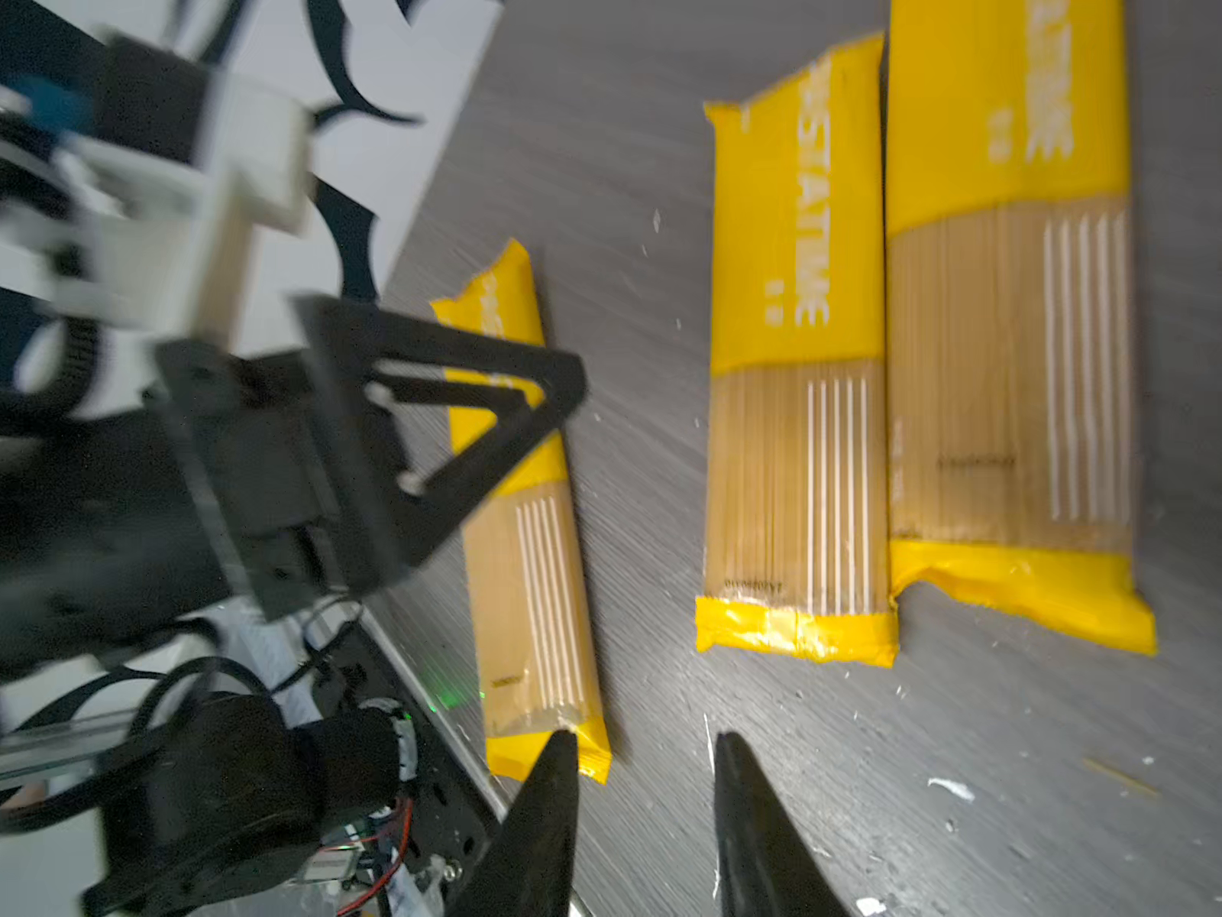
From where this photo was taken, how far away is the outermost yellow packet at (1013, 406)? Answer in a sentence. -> Looking through the camera, the outermost yellow packet at (1013, 406) is about 19.8 centimeters away.
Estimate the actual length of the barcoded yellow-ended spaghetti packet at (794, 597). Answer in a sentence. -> The longest visible dimension of the barcoded yellow-ended spaghetti packet at (794, 597) is 26.4 centimeters.
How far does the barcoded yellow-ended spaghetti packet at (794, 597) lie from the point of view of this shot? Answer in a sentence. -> The camera is separated from the barcoded yellow-ended spaghetti packet at (794, 597) by 22.5 centimeters.
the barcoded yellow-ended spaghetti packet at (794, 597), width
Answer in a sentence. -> For the barcoded yellow-ended spaghetti packet at (794, 597), the width is 8.0 centimeters.
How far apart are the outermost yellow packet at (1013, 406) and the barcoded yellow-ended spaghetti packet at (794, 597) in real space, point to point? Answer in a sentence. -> The outermost yellow packet at (1013, 406) and the barcoded yellow-ended spaghetti packet at (794, 597) sit about 11.1 centimeters from each other.
